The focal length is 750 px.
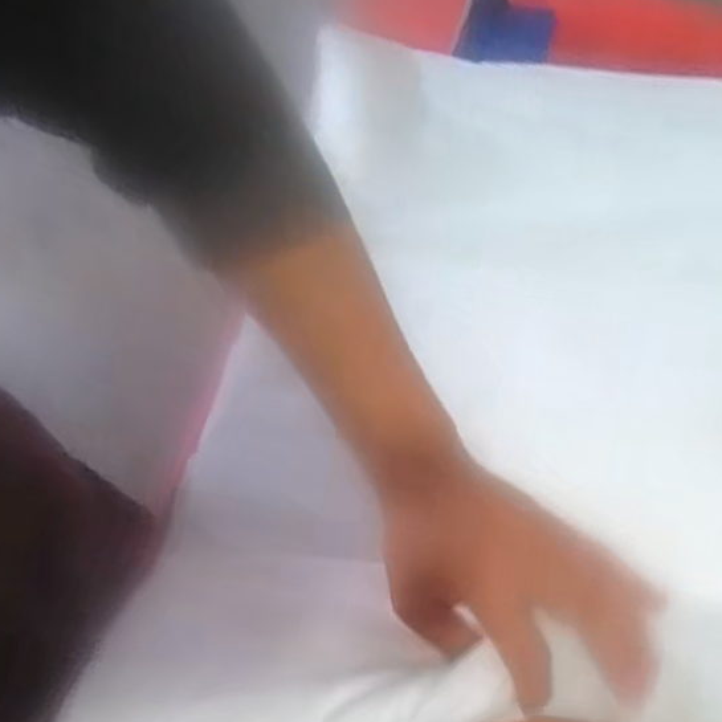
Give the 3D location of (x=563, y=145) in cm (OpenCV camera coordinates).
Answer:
(19.7, -19.9, 73.7)

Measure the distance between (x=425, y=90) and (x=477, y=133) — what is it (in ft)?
0.20

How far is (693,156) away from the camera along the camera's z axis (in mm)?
697

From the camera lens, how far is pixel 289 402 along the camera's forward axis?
600mm

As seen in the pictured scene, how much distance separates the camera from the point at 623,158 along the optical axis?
2.378 feet

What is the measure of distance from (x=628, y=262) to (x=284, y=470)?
39.5 cm

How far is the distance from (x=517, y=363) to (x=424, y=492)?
36.1 centimetres

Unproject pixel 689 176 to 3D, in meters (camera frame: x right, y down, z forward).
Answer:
(0.310, -0.169, 0.700)

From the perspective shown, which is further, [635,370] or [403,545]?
[635,370]

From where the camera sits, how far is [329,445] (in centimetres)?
57.7

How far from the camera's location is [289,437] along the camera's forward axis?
58.6 centimetres

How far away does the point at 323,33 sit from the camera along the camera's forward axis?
0.79m

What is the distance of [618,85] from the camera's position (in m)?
0.73

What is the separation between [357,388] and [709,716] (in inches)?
10.42

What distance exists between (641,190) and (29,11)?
0.53 m

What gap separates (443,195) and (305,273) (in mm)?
363

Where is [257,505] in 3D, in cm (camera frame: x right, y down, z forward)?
(-7.1, 10.9, 56.2)

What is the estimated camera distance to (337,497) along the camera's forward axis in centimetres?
55.6

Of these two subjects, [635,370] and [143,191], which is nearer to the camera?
[143,191]

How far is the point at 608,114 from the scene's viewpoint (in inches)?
28.57
